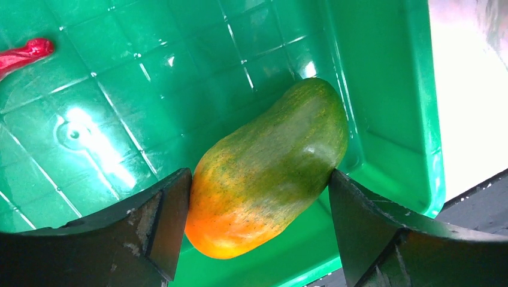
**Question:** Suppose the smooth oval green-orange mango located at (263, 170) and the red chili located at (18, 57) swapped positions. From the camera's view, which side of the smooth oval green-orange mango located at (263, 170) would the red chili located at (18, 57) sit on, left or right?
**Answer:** right

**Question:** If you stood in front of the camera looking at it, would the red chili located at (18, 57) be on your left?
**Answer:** no

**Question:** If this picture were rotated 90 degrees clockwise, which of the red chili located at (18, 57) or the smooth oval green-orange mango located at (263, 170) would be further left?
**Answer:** the smooth oval green-orange mango

